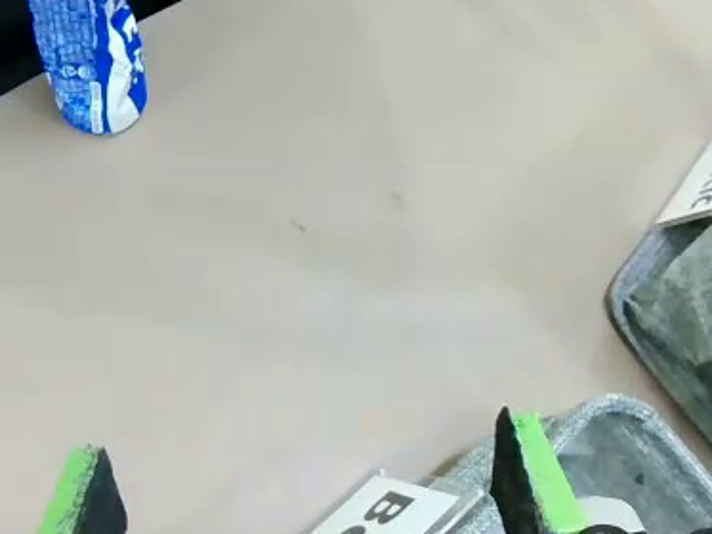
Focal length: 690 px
Seen from the camera, the surface at [476, 489] lies at a depth of 26.9 cm.
The worktop at [327, 220] and the blue-and-white can at [88, 16] sit about 16.3 cm from each other.
Measured from the camera, the worktop at [327, 220] is 37.0 cm away.
The camera is separated from the blue-and-white can at [88, 16] by 27.8 cm.
